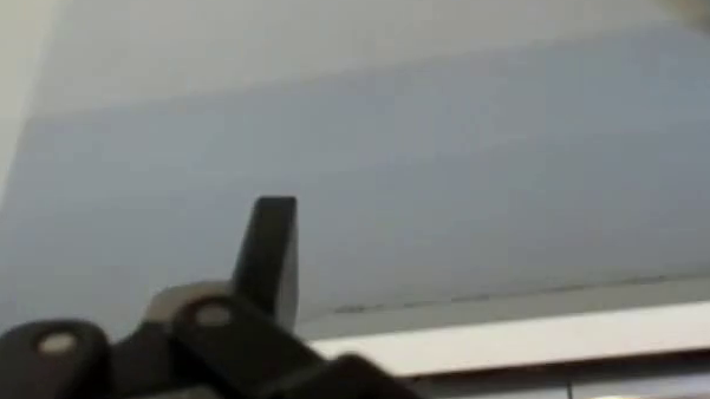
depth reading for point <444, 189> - 75.6 cm
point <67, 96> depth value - 83.2 cm
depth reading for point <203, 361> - 10.8 cm
